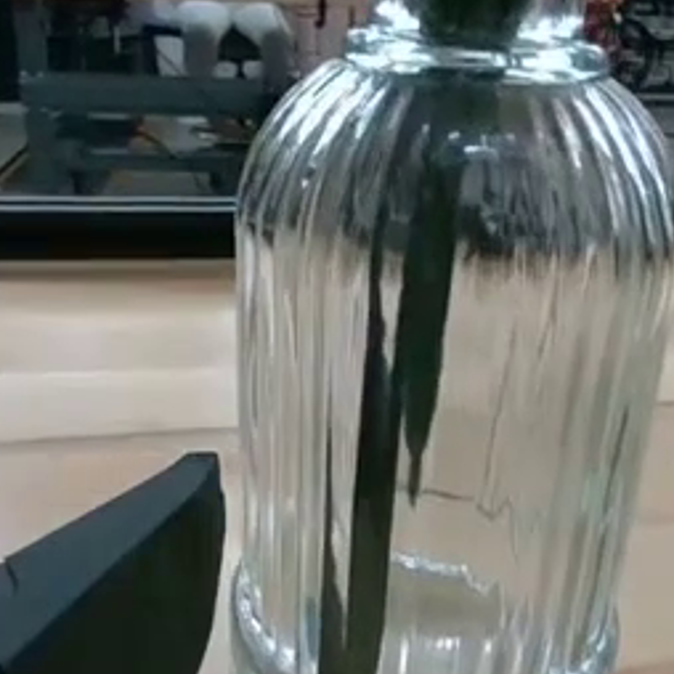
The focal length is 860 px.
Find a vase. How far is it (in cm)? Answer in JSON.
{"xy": [460, 234], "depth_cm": 9.5}
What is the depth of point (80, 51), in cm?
295.1
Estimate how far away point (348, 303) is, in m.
0.099
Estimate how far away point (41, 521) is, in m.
0.185
